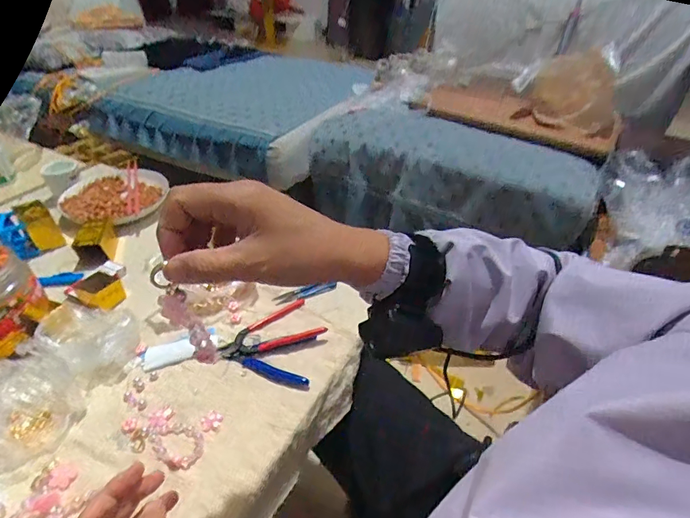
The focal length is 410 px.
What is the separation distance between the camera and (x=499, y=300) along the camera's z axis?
1.084 feet

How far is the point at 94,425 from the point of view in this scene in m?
0.453

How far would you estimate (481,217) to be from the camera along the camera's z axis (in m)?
1.360

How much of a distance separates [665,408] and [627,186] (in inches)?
42.43

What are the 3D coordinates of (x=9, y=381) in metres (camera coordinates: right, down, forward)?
(-0.374, 0.137, 0.453)

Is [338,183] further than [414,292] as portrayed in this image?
Yes

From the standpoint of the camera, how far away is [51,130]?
1.664 meters

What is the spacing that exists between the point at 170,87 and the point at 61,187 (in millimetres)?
919

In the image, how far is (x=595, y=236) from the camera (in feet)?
3.569

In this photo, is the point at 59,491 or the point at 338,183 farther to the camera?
the point at 338,183

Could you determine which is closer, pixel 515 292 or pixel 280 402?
pixel 515 292

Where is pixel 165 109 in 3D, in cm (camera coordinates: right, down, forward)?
(-61.2, -50.6, 138.3)

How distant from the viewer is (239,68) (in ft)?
5.176

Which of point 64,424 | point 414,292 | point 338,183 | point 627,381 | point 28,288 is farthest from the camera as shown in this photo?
point 338,183

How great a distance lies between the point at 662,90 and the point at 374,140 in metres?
1.186

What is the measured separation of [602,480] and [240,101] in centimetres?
148.8

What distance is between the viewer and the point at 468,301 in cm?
32.4

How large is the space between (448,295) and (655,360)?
0.448 ft

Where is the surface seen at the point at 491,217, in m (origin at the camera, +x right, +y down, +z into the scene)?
(0.483, -0.137, 1.340)

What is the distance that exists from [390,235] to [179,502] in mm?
337

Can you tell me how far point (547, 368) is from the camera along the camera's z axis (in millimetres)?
318

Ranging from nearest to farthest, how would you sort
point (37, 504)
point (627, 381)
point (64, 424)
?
point (627, 381) → point (37, 504) → point (64, 424)

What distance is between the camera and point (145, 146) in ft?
4.616
